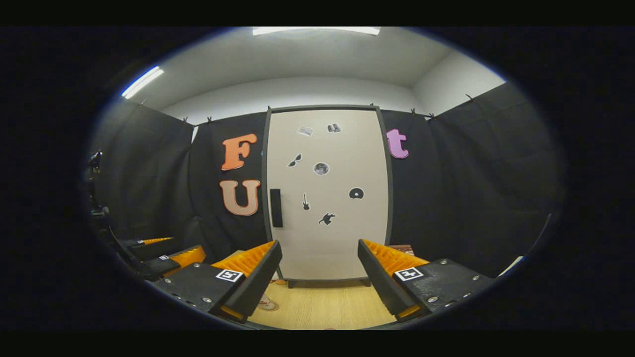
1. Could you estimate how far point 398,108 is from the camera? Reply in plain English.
Roughly 1637 millimetres.
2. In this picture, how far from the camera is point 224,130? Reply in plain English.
Somewhere near 1017 millimetres.
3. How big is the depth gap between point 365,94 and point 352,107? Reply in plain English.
I'd say 1134 millimetres.
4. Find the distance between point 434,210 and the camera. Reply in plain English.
Somewhere near 985 millimetres.
